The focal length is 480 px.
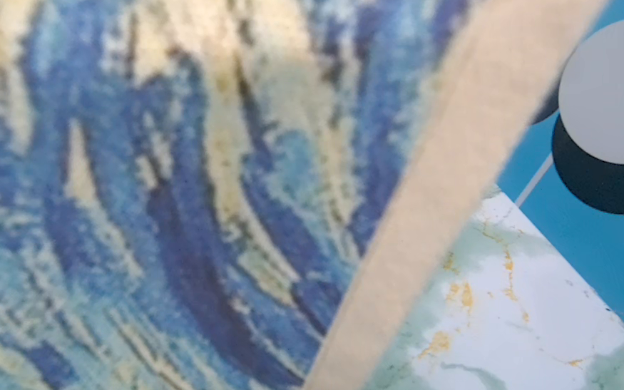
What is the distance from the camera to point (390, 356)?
0.225 meters

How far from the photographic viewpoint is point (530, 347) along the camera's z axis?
254 mm

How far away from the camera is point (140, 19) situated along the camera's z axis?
0.162ft

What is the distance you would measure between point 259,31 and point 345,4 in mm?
12

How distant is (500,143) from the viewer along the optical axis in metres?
0.068

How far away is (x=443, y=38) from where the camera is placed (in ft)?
0.208

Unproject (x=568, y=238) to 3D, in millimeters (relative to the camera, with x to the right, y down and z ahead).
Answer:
(166, 27, 377)

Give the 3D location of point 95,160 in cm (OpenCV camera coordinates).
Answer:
(-2.8, -0.4, 5.8)

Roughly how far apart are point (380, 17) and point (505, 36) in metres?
0.014

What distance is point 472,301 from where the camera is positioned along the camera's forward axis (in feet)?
0.861

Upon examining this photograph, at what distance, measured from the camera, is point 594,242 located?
36.4cm

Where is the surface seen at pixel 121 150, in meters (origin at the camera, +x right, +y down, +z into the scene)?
(-0.024, -0.005, 0.058)

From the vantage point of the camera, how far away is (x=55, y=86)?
5.0cm

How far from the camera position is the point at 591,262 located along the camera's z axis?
0.366 m
